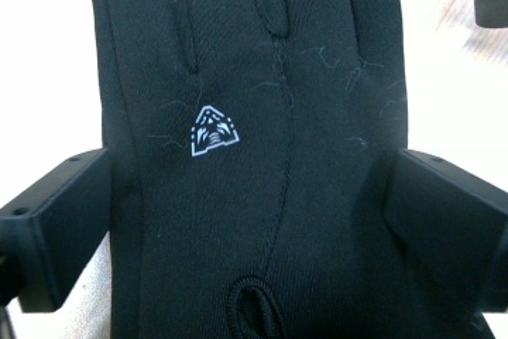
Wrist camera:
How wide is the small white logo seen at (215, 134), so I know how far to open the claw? 0.5 in
